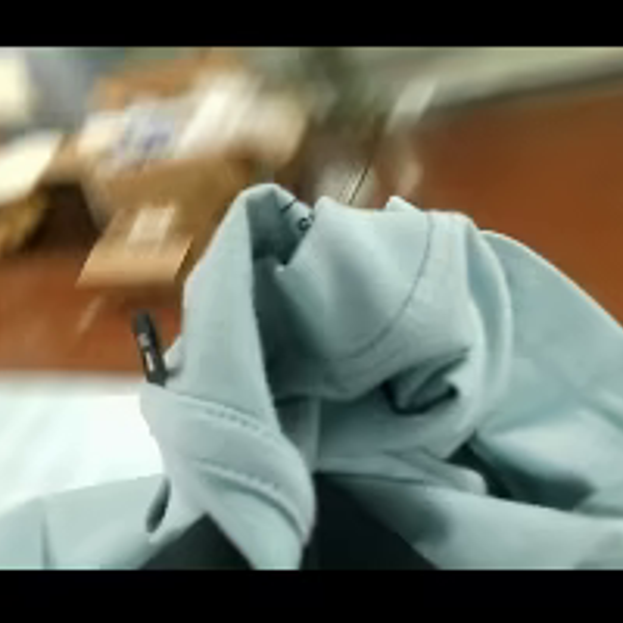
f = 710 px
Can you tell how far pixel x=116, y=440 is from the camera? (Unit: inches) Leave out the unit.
31.8

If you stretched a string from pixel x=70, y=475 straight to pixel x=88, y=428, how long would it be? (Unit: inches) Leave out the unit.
2.6

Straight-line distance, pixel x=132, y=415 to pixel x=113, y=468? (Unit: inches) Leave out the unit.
3.0

